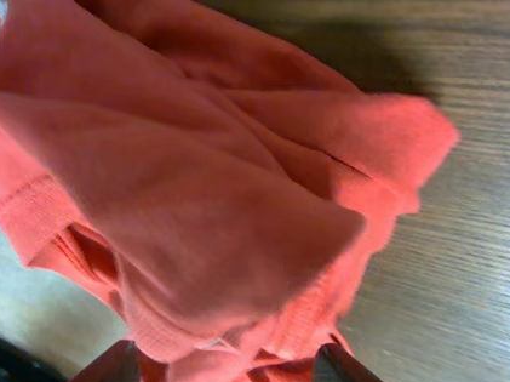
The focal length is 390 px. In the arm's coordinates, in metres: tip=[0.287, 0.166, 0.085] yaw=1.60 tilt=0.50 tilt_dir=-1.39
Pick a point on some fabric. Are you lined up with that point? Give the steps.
Fabric: at (189, 174)
Spot straight below the gripper: (332, 204)
Offset right in the image: about -0.020 m
Offset up in the image: about 0.039 m
Image right, in the arm's axes = (cos(yaw), sin(yaw)) = (cos(1.60), sin(1.60)) = (-0.029, 1.000)
Image up, in the arm's axes = (-sin(yaw), cos(yaw)) = (-1.000, -0.029)
Move = offset right * image right + offset up * image up = -0.020 * (-0.029, 1.000) + 0.039 * (-1.000, -0.029) = (-0.038, -0.021) m
New position = tip + move = (0.287, 0.166) + (-0.038, -0.021) = (0.249, 0.145) m
Distance to move = sqrt((-0.038)^2 + (-0.021)^2) = 0.043 m
Lined up (within 0.02 m)? 0.043 >= 0.02, so no
